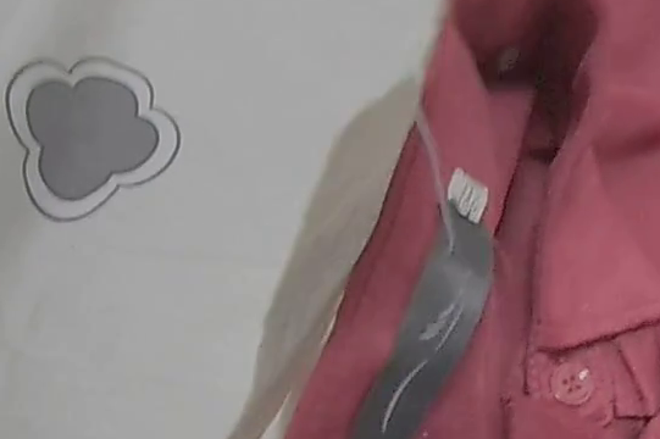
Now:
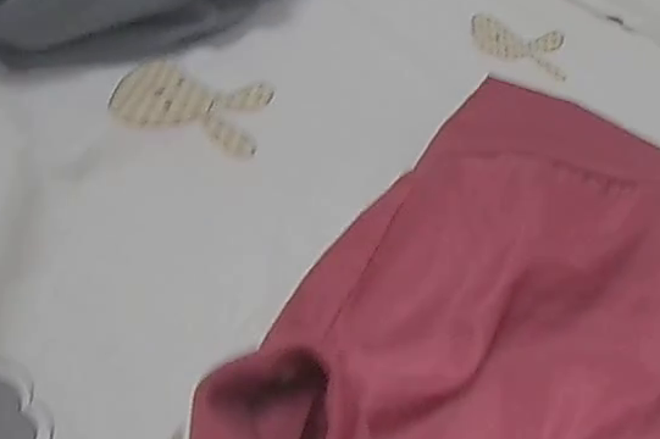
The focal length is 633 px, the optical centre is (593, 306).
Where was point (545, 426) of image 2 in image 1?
out of view
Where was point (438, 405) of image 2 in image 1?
[652, 144]
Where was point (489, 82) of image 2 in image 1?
out of view
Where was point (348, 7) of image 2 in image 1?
out of view
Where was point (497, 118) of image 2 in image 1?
out of view
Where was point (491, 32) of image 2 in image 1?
out of view
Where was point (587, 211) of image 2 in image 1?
out of view
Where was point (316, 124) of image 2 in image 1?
out of view
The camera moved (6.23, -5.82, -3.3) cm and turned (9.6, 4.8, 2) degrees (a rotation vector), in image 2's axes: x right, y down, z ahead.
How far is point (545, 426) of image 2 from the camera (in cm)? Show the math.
Match in image 1: out of view, so can't triangulate
Depth ≈ 26.6 cm
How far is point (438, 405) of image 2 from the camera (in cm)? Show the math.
Match in image 1: (652, 144)
Lens distortion: small
Corrected for the turn = (652, 144) rotated by (-9.6, -4.8, -2) degrees = (594, 253)
Parallax in x = 594 − 438 = 156 px
Pixels from centre = 594 − 593 = 1 px
Depth = (focal length × move right − pixels from centre × move ahead) / parallax = (633 × 6.23 − 1 × (-3.3)) / 156 = (3943.59 − (-3.3)) / 156 = 3946.89 / 156 = 25.3 cm
